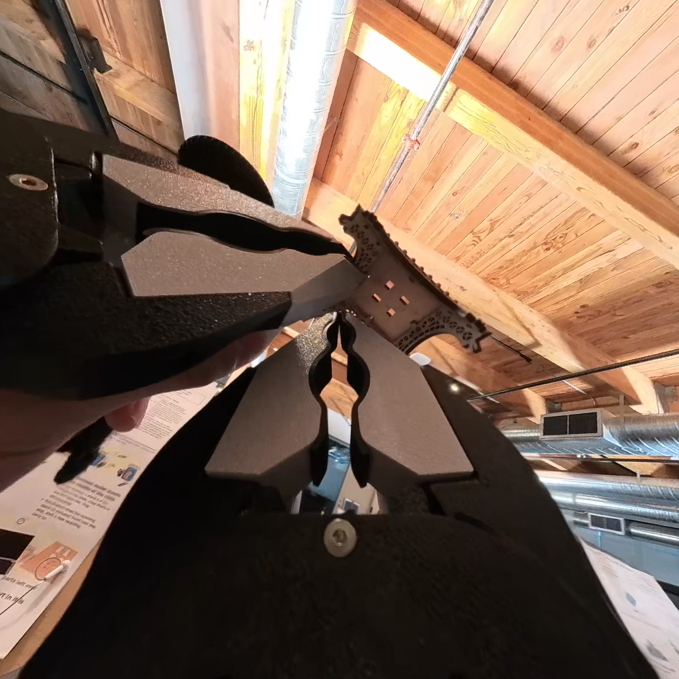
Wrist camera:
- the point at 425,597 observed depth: 1.7 in
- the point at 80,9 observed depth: 87.8 in
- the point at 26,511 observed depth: 14.5 in
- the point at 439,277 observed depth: 107.8 in
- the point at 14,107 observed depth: 130.3 in
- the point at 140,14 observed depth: 83.2 in
